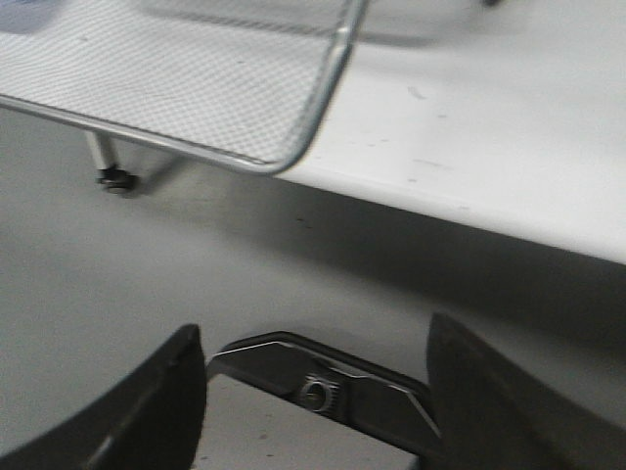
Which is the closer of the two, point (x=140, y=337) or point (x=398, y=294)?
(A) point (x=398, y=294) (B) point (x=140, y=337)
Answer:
(A)
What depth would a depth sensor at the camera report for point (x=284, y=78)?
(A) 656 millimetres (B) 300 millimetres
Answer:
(B)
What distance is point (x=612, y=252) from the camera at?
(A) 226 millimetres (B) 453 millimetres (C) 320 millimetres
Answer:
(A)
